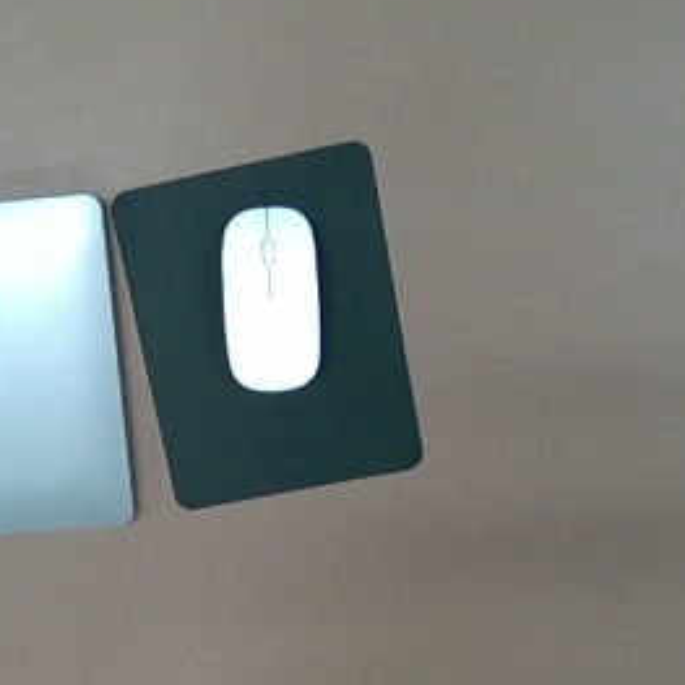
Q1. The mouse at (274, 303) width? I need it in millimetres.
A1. I'd estimate 59 mm.

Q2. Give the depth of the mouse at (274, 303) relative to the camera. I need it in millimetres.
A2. Around 623 mm.

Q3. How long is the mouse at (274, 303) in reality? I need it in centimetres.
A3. 11.3 cm or so.

